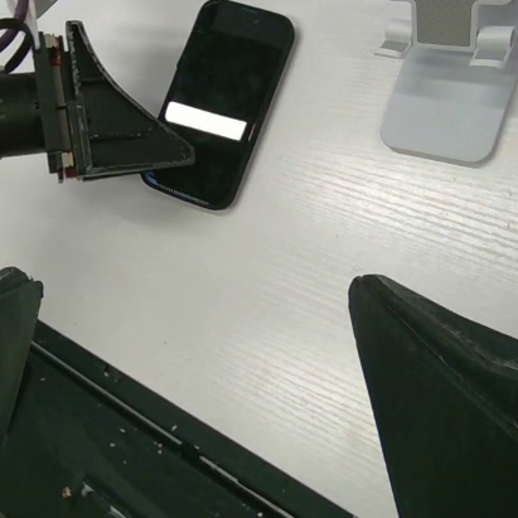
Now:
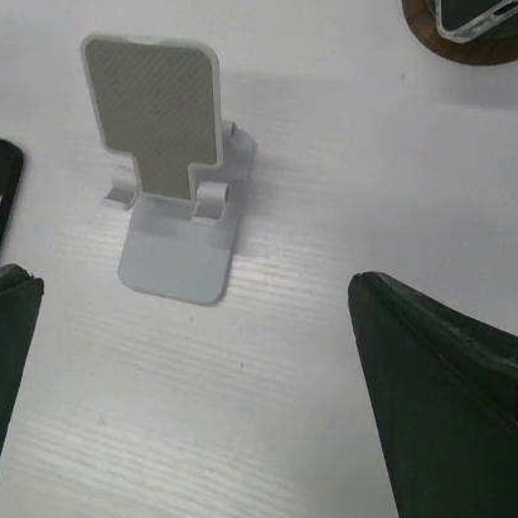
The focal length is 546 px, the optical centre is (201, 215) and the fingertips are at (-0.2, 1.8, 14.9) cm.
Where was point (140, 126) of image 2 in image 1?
out of view
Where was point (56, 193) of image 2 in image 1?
[321, 65]
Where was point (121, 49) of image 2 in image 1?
out of view
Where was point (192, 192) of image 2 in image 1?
[472, 37]
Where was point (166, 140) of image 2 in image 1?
out of view
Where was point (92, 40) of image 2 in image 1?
out of view
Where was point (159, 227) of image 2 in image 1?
[427, 86]
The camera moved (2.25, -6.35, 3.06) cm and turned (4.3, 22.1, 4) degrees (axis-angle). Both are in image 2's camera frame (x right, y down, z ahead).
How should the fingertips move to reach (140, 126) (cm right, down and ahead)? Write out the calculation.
Same point in image 1: out of view, so can't triangulate
Depth by eye ≈ 26.6 cm
Right of the camera = (x − centre x) × depth / focal length = (140 − 201) × 26.6 / 546 = -3.0 cm
Down from the camera = (y − centre y) × depth / focal length = (126 − 215) × 26.6 / 546 = -4.3 cm
Offset = (right, down, depth) − fingertips = (-3.0, -4.3, 26.6) − (-0.2, 1.8, 14.9) = (-2.8, -6.1, 11.7) cm
Would closing now pinch that exact spot? no
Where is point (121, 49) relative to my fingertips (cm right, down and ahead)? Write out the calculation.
Same point in image 1: out of view, so can't triangulate
Depth by eye ≈ 23.7 cm
Right of the camera = (x − centre x) × depth / focal length = (121 − 201) × 23.7 / 546 = -3.5 cm
Down from the camera = (y − centre y) × depth / focal length = (49 − 215) × 23.7 / 546 = -7.2 cm
Offset = (right, down, depth) − fingertips = (-3.5, -7.2, 23.7) − (-0.2, 1.8, 14.9) = (-3.3, -9.0, 8.8) cm
Would closing now pinch that exact spot? no
